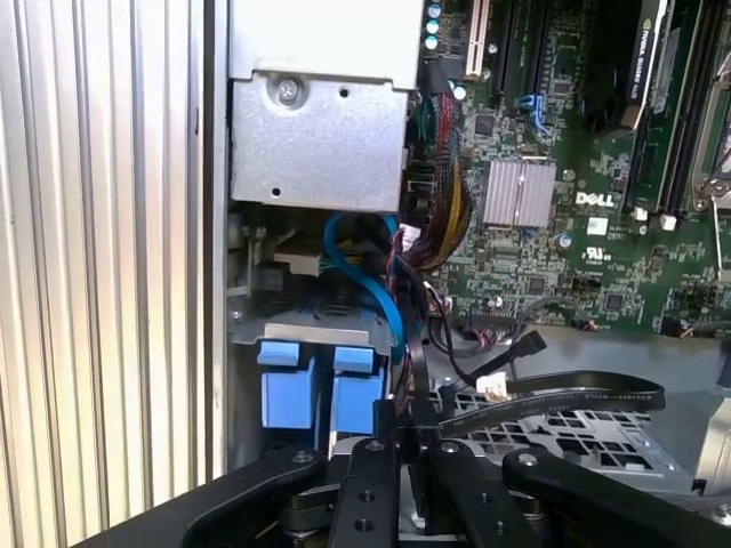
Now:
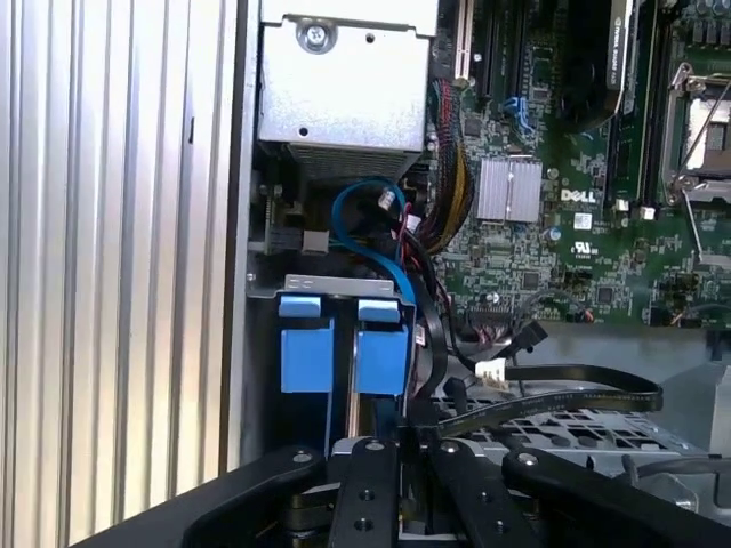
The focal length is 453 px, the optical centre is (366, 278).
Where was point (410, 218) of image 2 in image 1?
[409, 231]
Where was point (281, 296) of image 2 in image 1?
[261, 342]
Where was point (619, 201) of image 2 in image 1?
[638, 209]
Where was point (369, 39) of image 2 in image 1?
[343, 93]
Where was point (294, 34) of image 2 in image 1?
[264, 90]
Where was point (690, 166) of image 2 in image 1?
[726, 168]
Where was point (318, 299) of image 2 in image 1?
[296, 346]
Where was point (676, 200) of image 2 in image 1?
[705, 205]
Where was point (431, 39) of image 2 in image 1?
[409, 92]
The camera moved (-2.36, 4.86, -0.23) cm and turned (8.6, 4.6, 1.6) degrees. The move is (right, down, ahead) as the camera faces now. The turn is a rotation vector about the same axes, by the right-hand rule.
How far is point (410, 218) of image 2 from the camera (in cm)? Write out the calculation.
In image 1: (409, 231)
Lens distortion: small
Corrected for the turn = (409, 231) rotated by (-8.6, -4.6, -1.6) degrees = (372, 299)
Parallax in y = 299 - 218 = 81 px
Pixels from centre = 299 - 278 = 21 px
Depth = (focal length * move down - pixels from centre * move ahead) / parallax = (453 * 4.86 - 21 * (-0.23)) / 81 = (2201.58 - (-4.83)) / 81 = 2206.41 / 81 = 27.2 cm
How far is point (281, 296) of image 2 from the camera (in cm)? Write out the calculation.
In image 1: (261, 342)
Lens distortion: small
Corrected for the turn = (261, 342) rotated by (-8.6, -4.6, -1.6) degrees = (220, 419)
Parallax in y = 419 - 296 = 123 px
Pixels from centre = 419 - 278 = 141 px
Depth = (focal length * move down - pixels from centre * move ahead) / parallax = (453 * 4.86 - 141 * (-0.23)) / 123 = (2201.58 - (-32.43)) / 123 = 2234.01 / 123 = 18.2 cm
